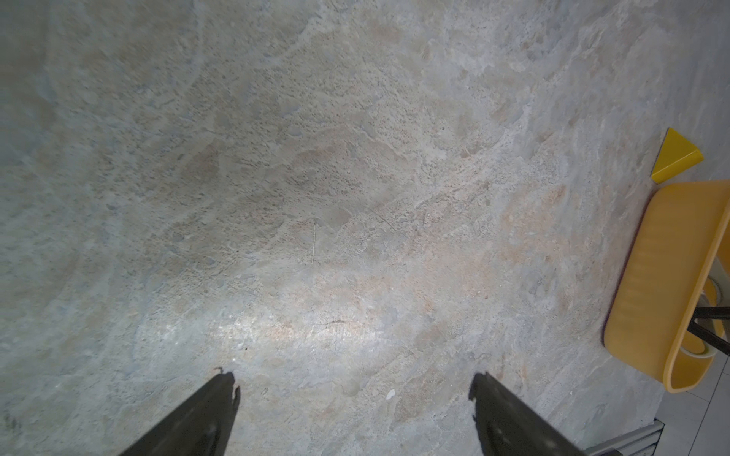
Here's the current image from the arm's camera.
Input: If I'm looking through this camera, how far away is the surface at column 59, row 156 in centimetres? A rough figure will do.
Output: 10 cm.
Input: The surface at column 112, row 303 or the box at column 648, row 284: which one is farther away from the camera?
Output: The box at column 648, row 284.
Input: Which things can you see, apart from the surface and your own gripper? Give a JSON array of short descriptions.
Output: ["yellow-orange open container with items inside", "small yellow wedge-shaped object"]
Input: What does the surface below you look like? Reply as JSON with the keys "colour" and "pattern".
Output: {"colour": "grey with brownish patches", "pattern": "mottled, stone-like"}
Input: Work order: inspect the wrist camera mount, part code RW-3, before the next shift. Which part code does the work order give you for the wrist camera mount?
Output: RW-3
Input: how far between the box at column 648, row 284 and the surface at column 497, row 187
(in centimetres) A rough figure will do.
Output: 27 cm.
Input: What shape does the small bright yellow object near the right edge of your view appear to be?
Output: Roughly triangular, like a wedge
